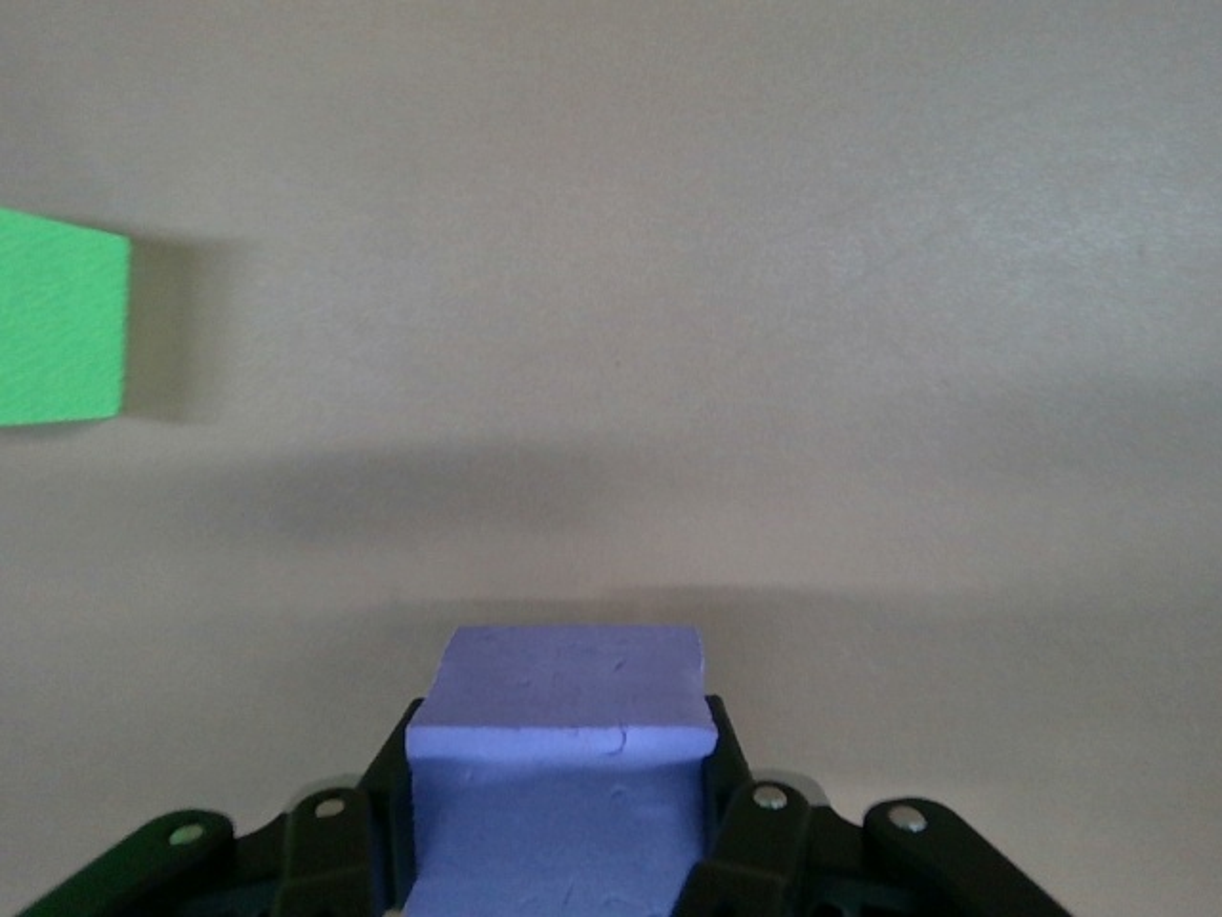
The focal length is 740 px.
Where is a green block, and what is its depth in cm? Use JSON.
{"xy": [62, 272], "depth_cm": 20.4}
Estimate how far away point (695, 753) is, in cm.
12.6
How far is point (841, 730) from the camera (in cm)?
23.4
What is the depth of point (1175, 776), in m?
0.227
